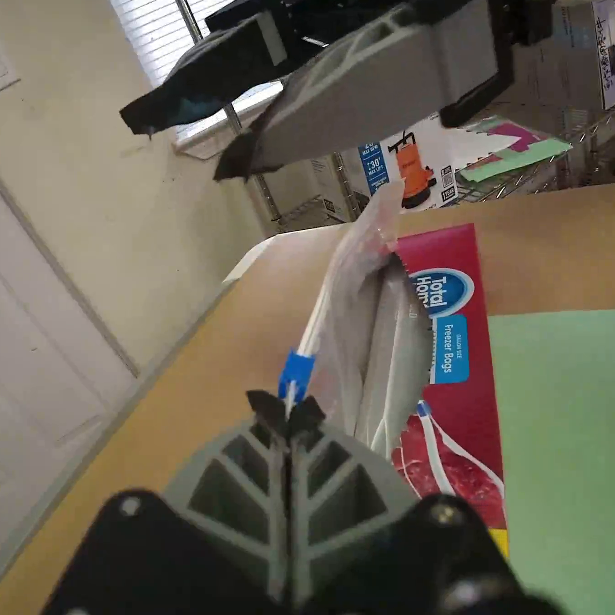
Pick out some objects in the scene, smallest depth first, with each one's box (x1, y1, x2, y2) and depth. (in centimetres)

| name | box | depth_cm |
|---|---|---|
| cardboard box | [320, 114, 487, 211] | 83.3 |
| green paper sheet | [459, 138, 570, 182] | 88.8 |
| cardboard box | [309, 156, 371, 222] | 96.1 |

